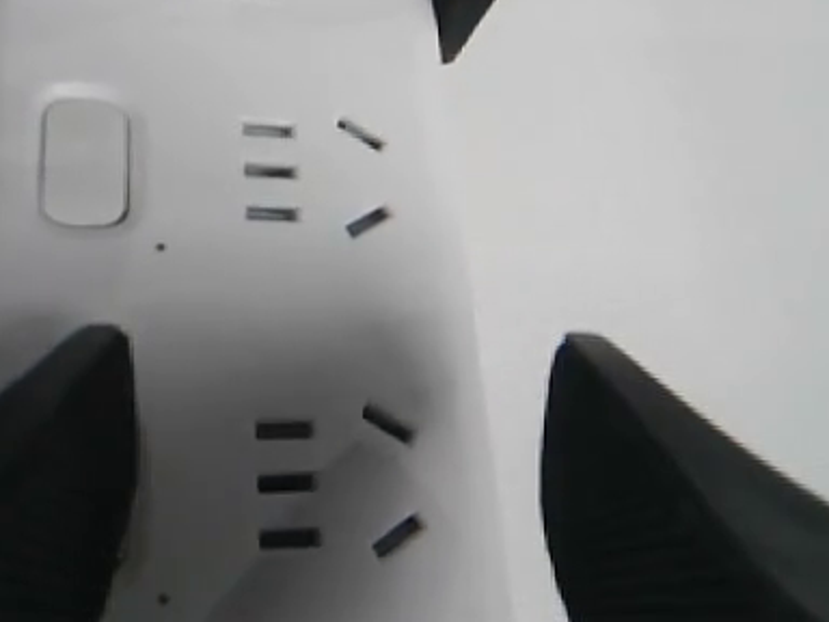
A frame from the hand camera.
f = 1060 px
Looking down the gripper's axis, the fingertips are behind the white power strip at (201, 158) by 0.9 inches.
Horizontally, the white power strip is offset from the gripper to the left.
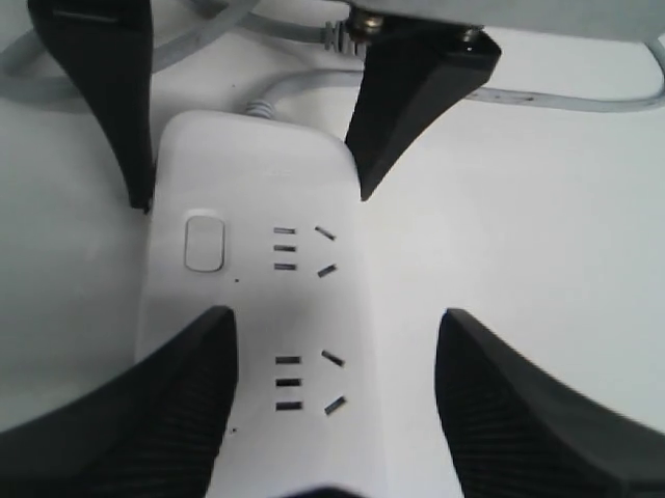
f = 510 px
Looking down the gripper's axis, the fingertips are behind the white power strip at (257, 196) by 2.1 inches.
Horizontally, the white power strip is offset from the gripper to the left.
